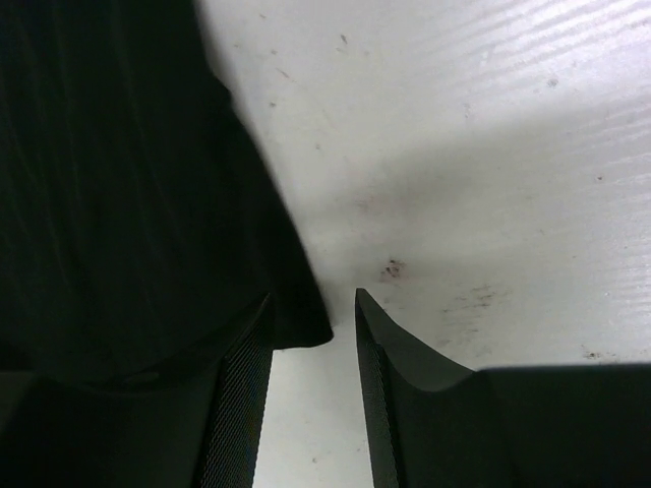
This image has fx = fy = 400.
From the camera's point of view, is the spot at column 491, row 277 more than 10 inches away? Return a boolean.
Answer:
False
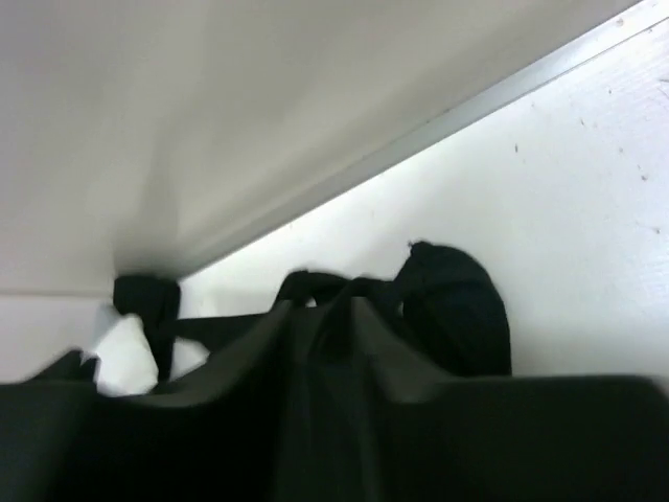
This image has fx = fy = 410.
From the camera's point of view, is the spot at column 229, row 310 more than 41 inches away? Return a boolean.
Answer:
False
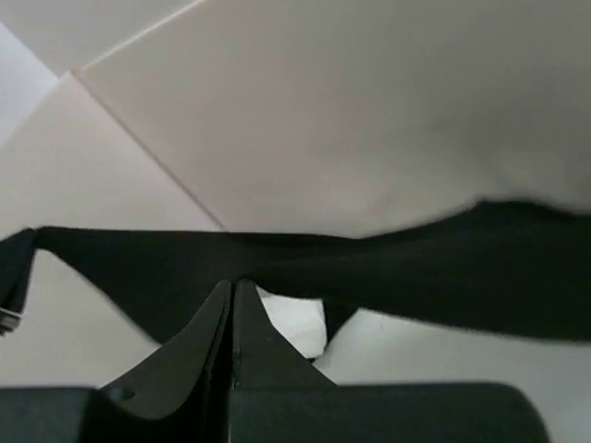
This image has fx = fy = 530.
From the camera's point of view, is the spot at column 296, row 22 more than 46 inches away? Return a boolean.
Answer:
False
